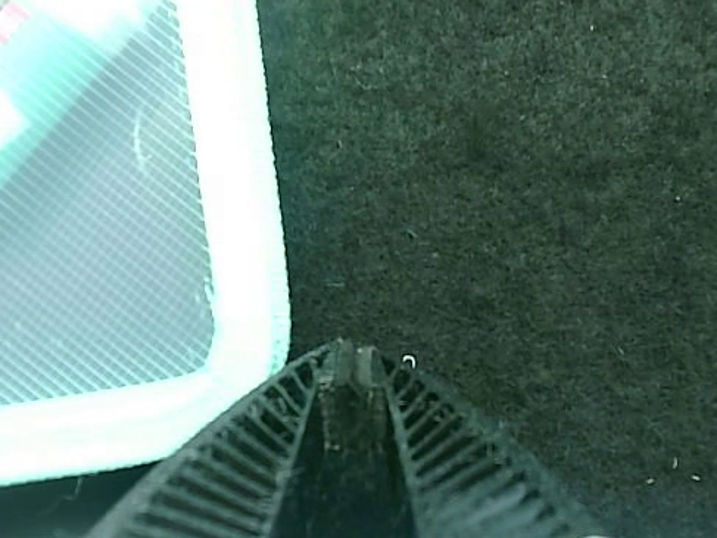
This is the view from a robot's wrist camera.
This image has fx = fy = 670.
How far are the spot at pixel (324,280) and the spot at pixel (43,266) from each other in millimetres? 57 mm.
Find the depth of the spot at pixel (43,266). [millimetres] 138 mm.
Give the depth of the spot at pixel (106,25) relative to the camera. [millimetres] 149 mm.
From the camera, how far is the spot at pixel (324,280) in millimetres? 139 mm.
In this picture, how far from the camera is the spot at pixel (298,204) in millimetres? 142 mm.
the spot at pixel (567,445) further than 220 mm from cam No.
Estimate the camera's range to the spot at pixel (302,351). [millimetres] 137 mm.
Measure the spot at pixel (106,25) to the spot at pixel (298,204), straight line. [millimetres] 59 mm.
